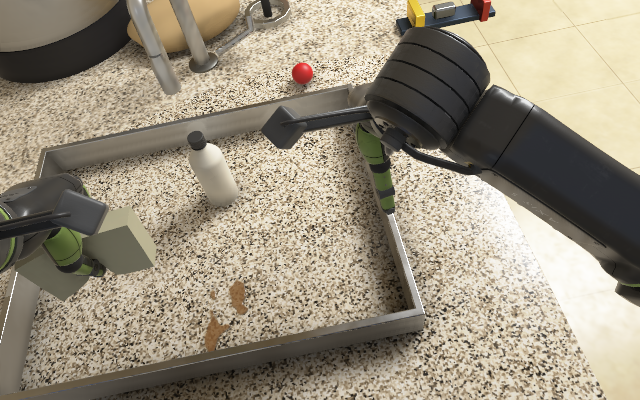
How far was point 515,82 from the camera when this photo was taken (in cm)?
217.9

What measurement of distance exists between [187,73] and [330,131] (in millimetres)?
399

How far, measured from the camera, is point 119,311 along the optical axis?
0.75 meters

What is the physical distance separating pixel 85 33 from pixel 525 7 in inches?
89.19

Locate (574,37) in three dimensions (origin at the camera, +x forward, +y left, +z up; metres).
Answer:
(2.306, -1.269, 0.810)

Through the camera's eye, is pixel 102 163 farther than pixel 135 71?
No

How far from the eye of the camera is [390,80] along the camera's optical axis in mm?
290

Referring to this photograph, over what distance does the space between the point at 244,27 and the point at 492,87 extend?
97.3cm

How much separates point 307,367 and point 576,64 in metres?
2.16

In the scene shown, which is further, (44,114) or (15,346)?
(44,114)

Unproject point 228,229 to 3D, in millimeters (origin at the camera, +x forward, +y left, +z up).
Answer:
(813, 161, -52)

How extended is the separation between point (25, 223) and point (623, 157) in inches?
83.88

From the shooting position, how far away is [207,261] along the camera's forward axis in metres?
0.78

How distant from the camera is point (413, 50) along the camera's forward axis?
0.29m

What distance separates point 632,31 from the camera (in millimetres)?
2280

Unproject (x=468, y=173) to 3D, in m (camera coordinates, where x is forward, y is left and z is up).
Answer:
(0.313, -0.101, 0.018)

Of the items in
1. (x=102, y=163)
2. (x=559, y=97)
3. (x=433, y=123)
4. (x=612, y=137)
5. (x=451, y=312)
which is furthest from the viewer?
(x=559, y=97)

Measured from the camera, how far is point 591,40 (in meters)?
2.28

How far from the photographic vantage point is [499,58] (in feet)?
7.50

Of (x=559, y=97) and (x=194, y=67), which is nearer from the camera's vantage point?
(x=194, y=67)

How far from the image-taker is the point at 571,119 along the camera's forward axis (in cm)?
201.1

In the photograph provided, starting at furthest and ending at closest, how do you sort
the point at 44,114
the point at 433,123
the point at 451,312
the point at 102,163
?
the point at 44,114 > the point at 102,163 > the point at 451,312 > the point at 433,123

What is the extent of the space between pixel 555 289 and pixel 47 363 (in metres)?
1.52
